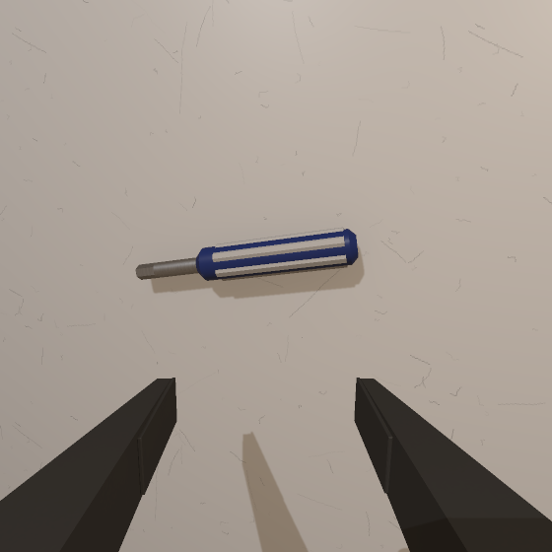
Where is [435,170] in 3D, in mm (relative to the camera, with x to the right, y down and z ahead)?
(67, -45, 152)

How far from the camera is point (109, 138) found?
18.1 cm

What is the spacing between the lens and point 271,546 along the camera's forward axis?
18.9cm

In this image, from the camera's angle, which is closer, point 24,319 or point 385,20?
point 385,20

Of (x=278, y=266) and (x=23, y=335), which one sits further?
(x=23, y=335)

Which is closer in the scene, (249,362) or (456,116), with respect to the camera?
(456,116)

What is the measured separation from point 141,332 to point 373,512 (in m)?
0.147

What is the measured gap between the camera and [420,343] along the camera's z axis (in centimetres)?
16.1

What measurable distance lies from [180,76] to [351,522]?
0.232 m

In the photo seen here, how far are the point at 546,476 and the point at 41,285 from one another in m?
0.265

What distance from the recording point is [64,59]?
7.14 inches

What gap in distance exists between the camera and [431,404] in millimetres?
163

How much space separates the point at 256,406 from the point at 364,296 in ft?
0.254

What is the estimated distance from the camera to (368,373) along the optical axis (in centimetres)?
16.8

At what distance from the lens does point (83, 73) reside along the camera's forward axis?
18.0 cm

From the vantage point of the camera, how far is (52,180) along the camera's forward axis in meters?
0.191

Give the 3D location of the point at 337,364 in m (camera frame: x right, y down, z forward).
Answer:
(0.029, 0.042, 0.170)
